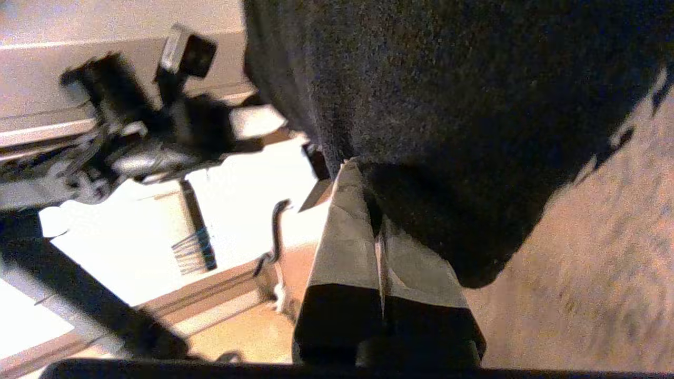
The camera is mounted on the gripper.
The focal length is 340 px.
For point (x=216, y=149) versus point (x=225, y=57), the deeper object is point (x=225, y=57).
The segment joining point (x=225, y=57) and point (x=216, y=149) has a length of 34.8 cm.
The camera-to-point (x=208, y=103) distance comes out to 32.1 cm.
